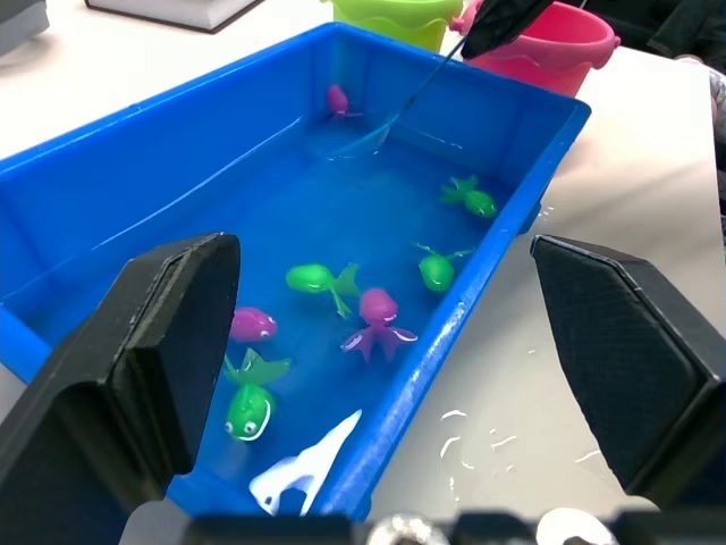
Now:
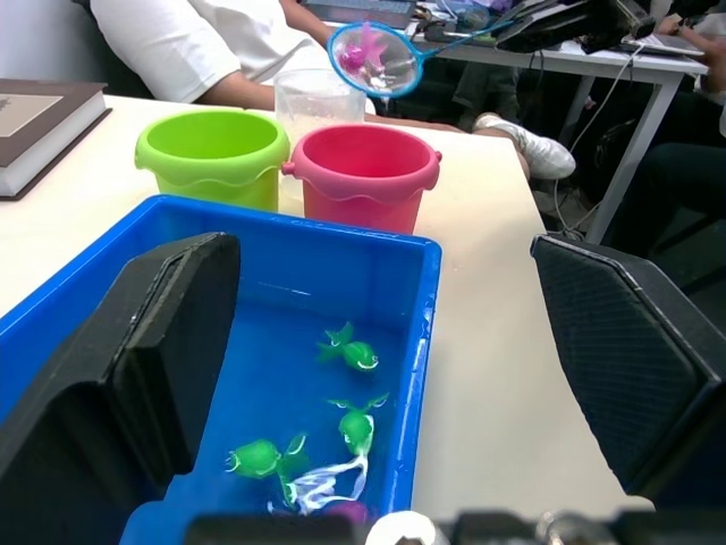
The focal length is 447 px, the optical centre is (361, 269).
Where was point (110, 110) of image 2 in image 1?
out of view
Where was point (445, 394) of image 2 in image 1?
hidden
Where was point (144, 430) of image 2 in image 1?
on the gripper
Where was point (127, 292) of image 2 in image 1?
on the gripper
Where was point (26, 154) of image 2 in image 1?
out of view
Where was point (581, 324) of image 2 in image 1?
on the gripper
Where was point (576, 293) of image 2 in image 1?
on the gripper
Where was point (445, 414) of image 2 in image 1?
hidden
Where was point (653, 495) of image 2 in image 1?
on the gripper
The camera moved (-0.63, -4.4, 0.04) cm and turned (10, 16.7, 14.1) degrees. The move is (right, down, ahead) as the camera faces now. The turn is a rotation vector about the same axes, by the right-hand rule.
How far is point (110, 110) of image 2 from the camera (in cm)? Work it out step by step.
In image 1: out of view, so can't triangulate
Estimated depth ~ 63.4 cm
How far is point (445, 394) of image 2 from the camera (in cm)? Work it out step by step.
In image 1: hidden, so can't triangulate
Estimated depth ~ 27.6 cm
